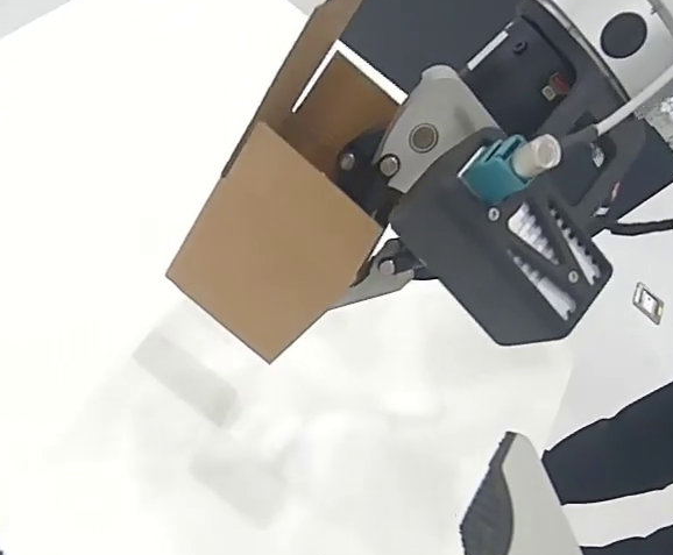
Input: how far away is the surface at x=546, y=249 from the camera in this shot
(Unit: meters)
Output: Roughly 0.198 meters
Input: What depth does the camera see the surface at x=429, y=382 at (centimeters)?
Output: Roughly 50.5 centimeters
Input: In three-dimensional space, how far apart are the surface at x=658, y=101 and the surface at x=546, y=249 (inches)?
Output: Roughly 4.3 inches
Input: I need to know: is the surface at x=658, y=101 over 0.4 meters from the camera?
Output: No
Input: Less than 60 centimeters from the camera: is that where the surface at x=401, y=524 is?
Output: Yes
